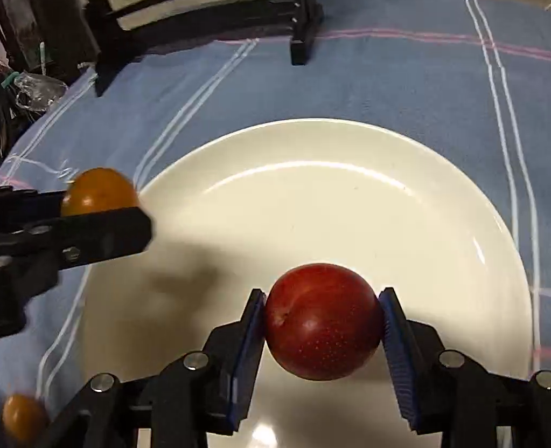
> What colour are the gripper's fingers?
The gripper's fingers are black.
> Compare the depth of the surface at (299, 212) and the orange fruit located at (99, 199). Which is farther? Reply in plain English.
The more distant is the surface at (299, 212).
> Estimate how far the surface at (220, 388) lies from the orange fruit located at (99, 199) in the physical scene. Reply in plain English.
Just about 84 mm.
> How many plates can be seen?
One
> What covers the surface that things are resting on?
A blue striped cloth
